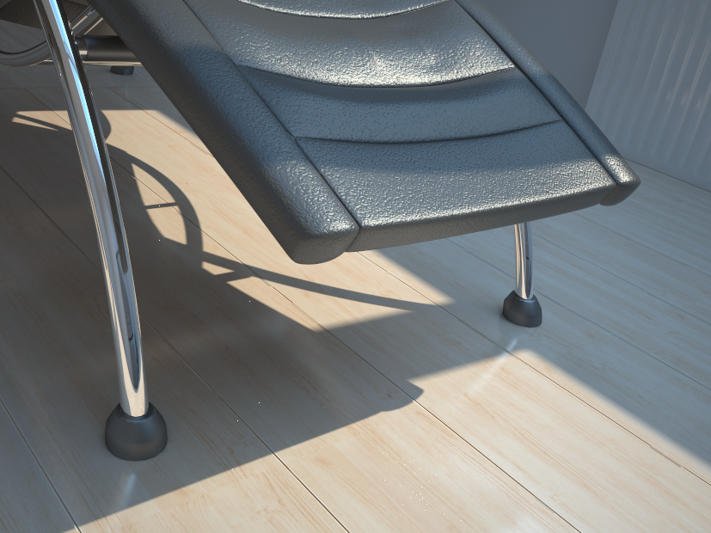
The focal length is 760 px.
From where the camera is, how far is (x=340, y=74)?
3.29ft

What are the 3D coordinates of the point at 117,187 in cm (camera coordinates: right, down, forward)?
(-51, -17, 164)

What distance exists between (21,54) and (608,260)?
1275 millimetres

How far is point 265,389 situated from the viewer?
1076mm

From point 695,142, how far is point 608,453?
1.69m

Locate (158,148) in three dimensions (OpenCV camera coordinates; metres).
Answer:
(-0.50, -0.30, 1.91)

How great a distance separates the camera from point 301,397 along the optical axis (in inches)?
42.3

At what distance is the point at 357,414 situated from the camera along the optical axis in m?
1.06

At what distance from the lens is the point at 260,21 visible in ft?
3.19

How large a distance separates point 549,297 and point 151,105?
1.34 meters

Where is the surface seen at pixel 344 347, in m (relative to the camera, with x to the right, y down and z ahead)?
(-0.02, 0.13, 1.21)

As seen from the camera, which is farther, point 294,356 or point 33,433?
point 294,356

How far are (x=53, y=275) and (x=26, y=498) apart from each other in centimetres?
52

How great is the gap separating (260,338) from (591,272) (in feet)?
2.70

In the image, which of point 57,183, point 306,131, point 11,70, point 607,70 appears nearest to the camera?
point 306,131

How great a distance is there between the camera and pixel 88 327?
114 centimetres

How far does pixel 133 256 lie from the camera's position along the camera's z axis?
1.37 m

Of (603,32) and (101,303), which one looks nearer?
(101,303)

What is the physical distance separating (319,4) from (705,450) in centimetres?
87

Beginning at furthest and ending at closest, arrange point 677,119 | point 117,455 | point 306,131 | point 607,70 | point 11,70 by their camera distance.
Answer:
point 607,70 > point 677,119 > point 11,70 > point 117,455 > point 306,131

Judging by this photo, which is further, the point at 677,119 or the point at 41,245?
the point at 677,119

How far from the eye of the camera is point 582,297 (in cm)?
154

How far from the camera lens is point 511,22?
305 centimetres
